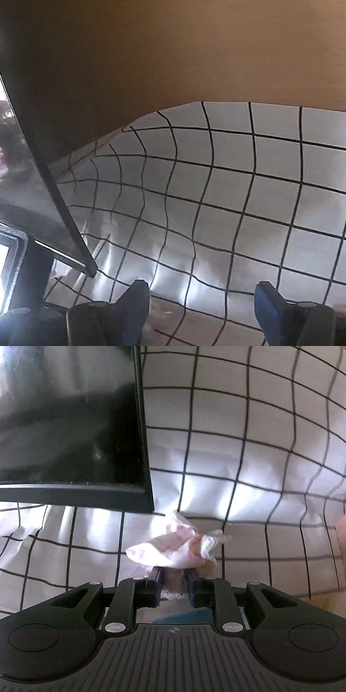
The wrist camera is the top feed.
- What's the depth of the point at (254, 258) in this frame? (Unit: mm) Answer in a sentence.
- From the lens, the point at (254, 258) is about 300mm away.
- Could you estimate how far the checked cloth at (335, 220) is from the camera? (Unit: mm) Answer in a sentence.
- Along the camera's viewing axis, the checked cloth at (335, 220) is 265mm out.
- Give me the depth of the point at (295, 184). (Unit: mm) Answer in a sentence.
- The distance from the camera to the point at (295, 184) is 286mm.
